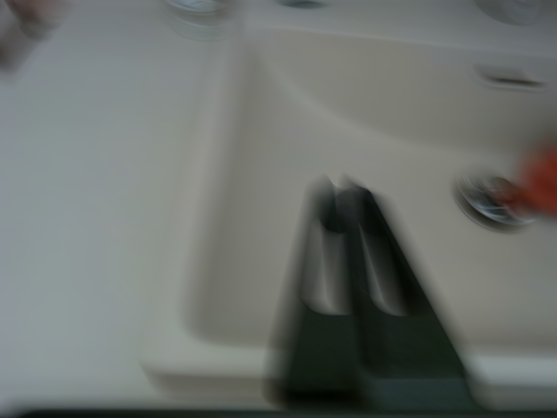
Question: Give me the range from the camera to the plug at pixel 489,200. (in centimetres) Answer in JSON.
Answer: {"answer_cm": 40.3}

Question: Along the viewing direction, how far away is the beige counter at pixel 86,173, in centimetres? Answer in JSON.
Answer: {"answer_cm": 34.5}

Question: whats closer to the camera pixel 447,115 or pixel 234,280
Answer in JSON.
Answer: {"answer": "pixel 234,280"}

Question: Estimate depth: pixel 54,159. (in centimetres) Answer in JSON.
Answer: {"answer_cm": 35.2}

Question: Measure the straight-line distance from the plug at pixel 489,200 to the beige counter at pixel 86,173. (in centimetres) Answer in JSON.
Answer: {"answer_cm": 41.3}

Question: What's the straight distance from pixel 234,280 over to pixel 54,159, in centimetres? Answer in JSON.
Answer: {"answer_cm": 20.2}

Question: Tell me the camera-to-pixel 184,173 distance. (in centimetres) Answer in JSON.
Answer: {"answer_cm": 34.8}

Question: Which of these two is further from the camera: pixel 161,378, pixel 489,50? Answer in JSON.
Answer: {"answer": "pixel 489,50"}

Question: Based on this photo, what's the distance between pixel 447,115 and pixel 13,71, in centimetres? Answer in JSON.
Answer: {"answer_cm": 47.6}

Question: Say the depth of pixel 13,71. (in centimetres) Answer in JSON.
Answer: {"answer_cm": 40.8}

